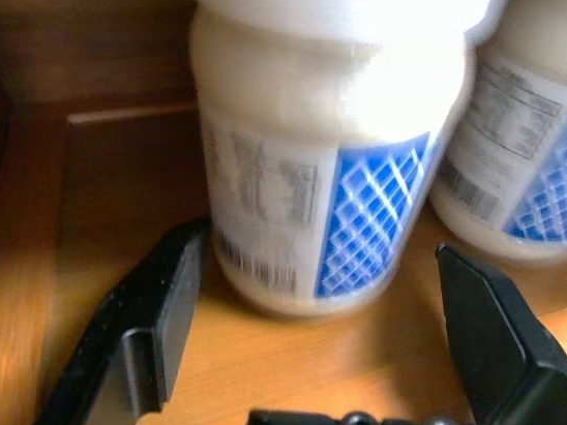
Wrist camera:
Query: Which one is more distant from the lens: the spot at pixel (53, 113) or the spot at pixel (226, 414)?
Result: The spot at pixel (53, 113).
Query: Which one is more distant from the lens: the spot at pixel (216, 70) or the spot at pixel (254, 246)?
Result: The spot at pixel (254, 246).
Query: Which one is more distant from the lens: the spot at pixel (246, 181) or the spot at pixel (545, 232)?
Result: The spot at pixel (545, 232).
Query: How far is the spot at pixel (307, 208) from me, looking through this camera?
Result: Roughly 8.5 centimetres.
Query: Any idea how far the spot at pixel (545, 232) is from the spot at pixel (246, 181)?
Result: Roughly 9.5 centimetres.
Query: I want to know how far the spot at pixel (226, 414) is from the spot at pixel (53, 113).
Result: Roughly 15.9 centimetres.
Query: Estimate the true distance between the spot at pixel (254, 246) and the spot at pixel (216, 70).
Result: Roughly 4.1 centimetres.
